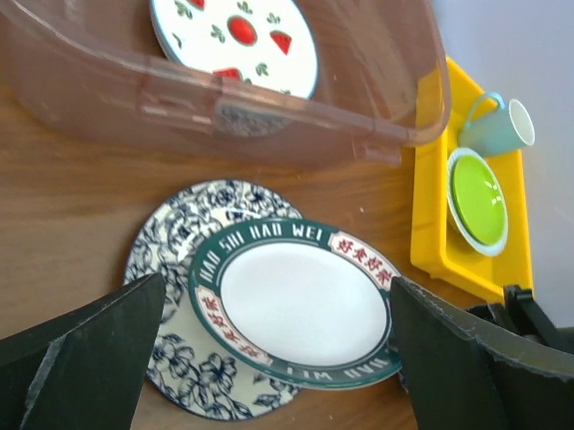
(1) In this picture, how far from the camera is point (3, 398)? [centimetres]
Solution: ~6.7 cm
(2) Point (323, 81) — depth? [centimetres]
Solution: ~53.2 cm
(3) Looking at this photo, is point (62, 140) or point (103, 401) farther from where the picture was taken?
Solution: Point (62, 140)
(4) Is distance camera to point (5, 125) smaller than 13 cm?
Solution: No
